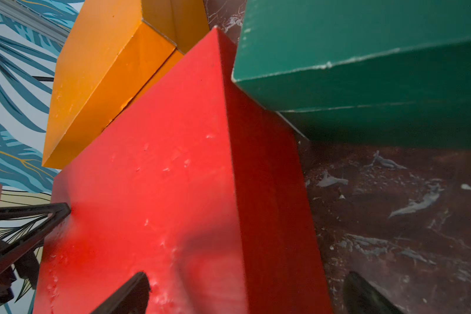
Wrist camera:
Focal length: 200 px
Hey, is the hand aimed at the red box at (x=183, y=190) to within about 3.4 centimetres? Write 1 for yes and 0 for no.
0
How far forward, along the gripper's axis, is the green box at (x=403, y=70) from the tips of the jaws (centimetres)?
1.5 centimetres.
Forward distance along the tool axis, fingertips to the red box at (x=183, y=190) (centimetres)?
4.1 centimetres.
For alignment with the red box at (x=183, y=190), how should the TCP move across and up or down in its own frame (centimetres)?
3.8 centimetres left / 2.2 centimetres up.
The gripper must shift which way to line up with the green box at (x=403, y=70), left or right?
Right.
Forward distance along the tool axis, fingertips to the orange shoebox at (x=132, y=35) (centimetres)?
17.0 centimetres.
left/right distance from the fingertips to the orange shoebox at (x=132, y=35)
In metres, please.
0.114 metres left.
